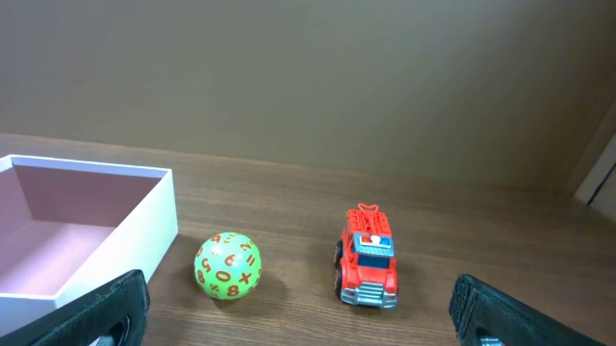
The span of the ball located at (227, 259) from edge to edge is 62 millimetres.
The box located at (89, 217) lies at roughly 384 millimetres from the camera.
As far as I can tell, the ball located at (227, 259) is 283 millimetres from the camera.
